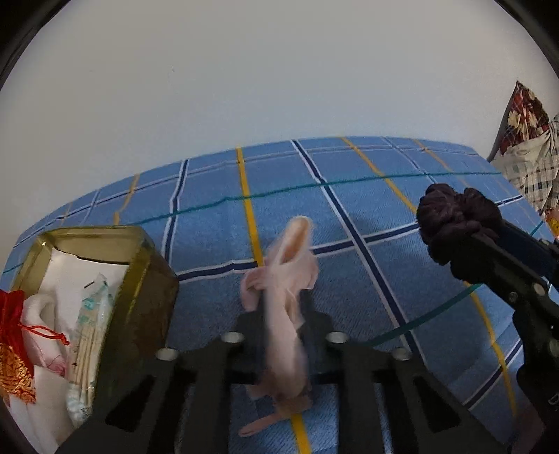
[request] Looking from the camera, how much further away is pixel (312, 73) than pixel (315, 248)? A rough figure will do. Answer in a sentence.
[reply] My estimate is 48 millimetres.
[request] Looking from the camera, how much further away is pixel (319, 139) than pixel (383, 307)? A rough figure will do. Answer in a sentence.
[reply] My estimate is 176 millimetres.
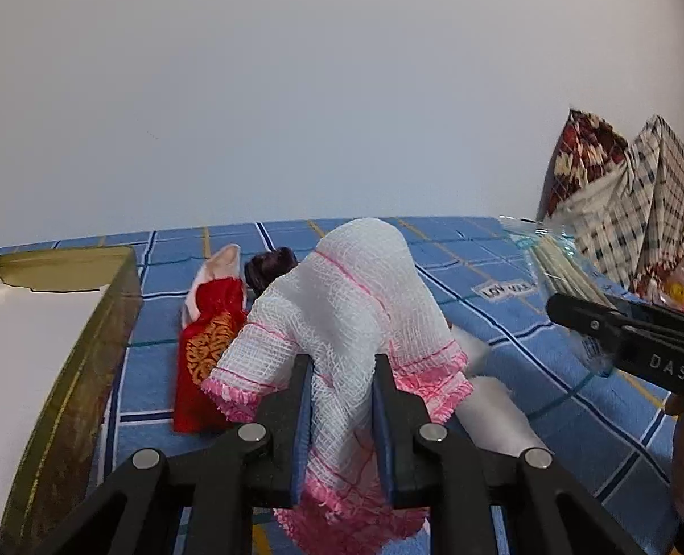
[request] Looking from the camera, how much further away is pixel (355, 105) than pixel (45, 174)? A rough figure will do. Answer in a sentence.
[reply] My estimate is 183 millimetres.
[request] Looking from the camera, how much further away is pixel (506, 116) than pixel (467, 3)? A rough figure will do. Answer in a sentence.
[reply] My estimate is 178 millimetres.
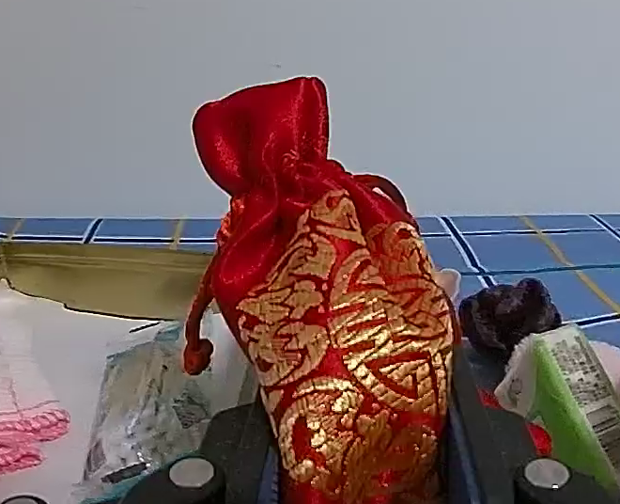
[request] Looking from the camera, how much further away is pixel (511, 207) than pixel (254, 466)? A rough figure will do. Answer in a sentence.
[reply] My estimate is 432 millimetres.
